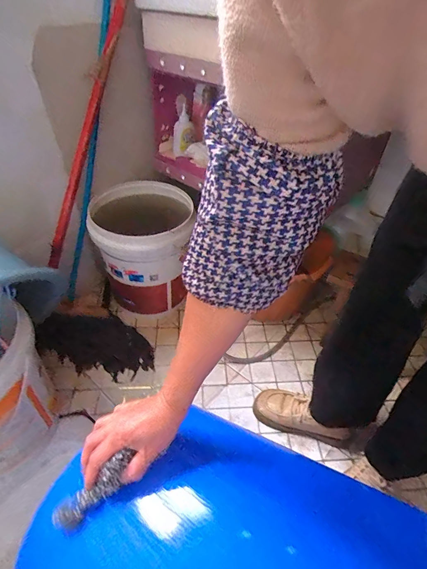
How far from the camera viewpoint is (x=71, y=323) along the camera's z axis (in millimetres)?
1021

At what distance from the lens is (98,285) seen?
3.533 ft

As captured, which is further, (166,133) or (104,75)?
(166,133)

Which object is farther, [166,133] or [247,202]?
[166,133]

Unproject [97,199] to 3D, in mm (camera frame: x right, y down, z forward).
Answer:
(-356, -261, 969)

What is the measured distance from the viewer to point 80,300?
3.435 feet

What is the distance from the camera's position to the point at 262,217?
0.818 feet

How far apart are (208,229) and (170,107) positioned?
0.900m

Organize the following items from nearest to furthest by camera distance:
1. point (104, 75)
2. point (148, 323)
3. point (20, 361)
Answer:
point (20, 361) → point (104, 75) → point (148, 323)

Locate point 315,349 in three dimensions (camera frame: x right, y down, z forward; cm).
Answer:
(32.5, 20.6, 100.8)

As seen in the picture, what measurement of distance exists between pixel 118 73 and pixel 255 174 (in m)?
0.892

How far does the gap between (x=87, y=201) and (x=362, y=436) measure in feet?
3.179

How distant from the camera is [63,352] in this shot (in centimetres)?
96.4

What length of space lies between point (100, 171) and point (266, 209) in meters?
0.859

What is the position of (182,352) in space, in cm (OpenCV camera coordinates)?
(-3.8, 8.1, 38.1)

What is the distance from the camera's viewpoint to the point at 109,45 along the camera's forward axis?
0.821 m

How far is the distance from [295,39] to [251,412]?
2.791 ft

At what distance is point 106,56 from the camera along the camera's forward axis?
2.695ft

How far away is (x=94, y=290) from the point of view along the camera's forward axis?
42.01 inches

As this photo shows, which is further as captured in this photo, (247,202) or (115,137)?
(115,137)

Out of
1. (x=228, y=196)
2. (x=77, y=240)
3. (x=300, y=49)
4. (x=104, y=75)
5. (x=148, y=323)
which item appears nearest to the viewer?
(x=300, y=49)

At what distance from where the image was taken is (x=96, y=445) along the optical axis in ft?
1.262

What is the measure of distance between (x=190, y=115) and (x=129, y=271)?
1.742 feet
